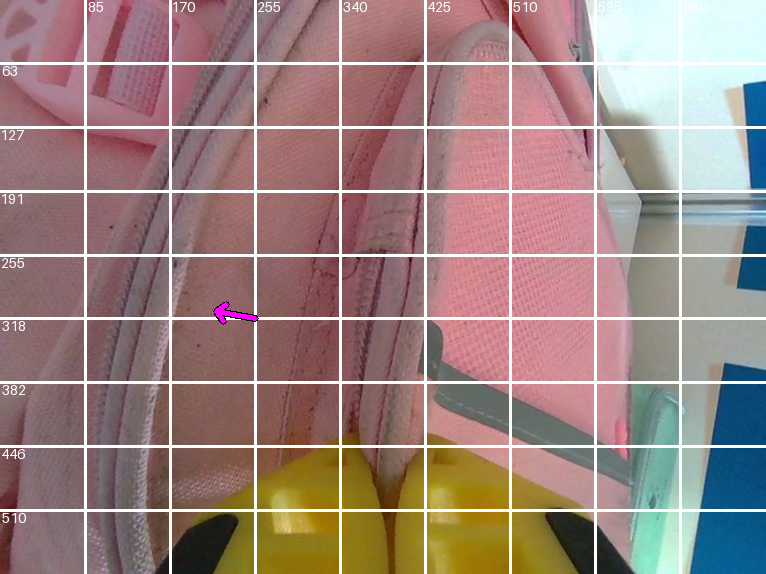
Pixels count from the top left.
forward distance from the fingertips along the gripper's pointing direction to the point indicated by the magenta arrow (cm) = 1.4
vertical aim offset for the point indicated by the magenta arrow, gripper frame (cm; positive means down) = -2.6
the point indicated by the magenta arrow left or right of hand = left
